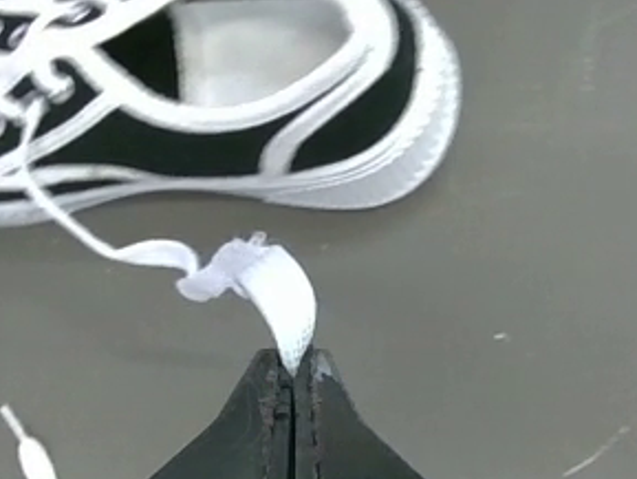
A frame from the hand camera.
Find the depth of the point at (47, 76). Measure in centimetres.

26.4 cm

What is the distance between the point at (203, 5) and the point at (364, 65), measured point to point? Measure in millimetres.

86 mm

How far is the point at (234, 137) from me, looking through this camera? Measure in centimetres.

26.2 cm

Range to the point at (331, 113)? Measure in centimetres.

25.4 cm

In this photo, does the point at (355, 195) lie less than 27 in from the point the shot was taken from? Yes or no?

yes

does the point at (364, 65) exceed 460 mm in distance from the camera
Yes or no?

no

